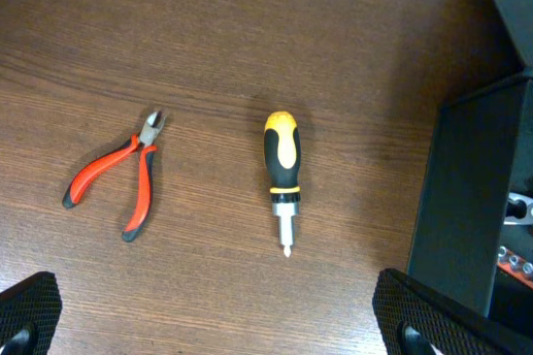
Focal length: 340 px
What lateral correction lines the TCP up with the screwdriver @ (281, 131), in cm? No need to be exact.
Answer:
right 5cm
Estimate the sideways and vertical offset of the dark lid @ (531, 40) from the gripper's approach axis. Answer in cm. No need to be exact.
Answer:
right 22cm; up 5cm
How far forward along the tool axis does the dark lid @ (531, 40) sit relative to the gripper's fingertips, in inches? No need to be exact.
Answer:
7in
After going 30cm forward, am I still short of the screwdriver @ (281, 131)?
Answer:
nope
